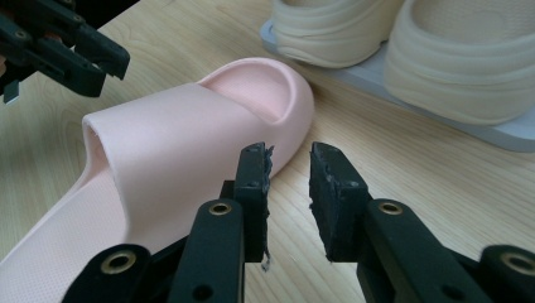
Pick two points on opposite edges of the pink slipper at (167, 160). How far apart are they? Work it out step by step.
Real span: about 20.7 cm
Edge pixels: (32, 229), (309, 88)
Span in the image = sqrt((309 - 32)^2 + (229 - 88)^2) = 311 px
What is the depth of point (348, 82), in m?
0.22
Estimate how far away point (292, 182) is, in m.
0.19
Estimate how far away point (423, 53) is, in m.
0.14
